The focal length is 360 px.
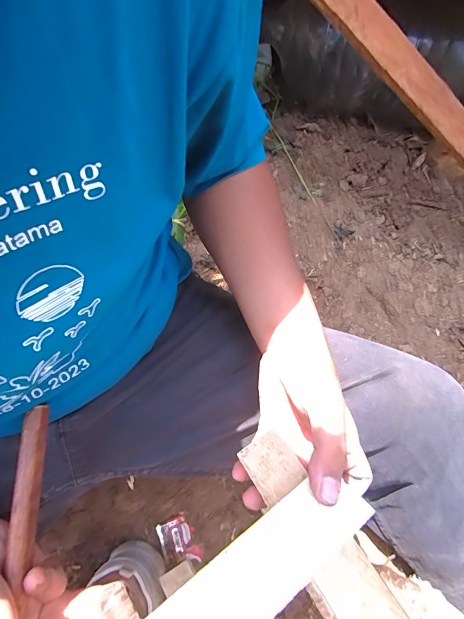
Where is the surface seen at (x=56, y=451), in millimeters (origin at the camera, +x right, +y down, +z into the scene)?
(-149, 120, 301)

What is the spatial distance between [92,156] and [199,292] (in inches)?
9.96

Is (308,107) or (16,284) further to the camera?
(308,107)

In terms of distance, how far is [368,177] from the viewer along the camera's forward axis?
2.400 ft

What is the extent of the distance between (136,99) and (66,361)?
170 millimetres

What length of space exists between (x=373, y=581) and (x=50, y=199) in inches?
12.30

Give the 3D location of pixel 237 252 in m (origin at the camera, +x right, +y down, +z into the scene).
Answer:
(0.005, -0.053, 0.329)

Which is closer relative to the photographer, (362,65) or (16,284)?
(16,284)

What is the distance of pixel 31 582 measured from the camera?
23.5 cm

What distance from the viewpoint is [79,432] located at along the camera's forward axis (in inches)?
12.06

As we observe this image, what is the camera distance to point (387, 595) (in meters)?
0.236

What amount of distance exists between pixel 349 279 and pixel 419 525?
1.311 feet

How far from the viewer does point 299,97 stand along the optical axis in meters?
0.751

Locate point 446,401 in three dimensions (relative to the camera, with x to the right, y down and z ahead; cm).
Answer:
(22.6, 9.7, 37.4)

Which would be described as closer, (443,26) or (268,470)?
(268,470)

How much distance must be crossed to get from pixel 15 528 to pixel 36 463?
41mm

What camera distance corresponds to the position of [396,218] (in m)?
0.712

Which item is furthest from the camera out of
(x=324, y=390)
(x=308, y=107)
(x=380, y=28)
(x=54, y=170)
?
(x=308, y=107)

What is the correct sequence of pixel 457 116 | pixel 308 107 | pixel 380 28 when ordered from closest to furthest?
pixel 380 28 < pixel 457 116 < pixel 308 107

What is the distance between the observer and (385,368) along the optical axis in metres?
0.380

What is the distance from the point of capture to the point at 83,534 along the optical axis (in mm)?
478

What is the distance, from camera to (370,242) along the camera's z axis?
691 mm

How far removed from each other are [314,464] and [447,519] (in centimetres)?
29.6
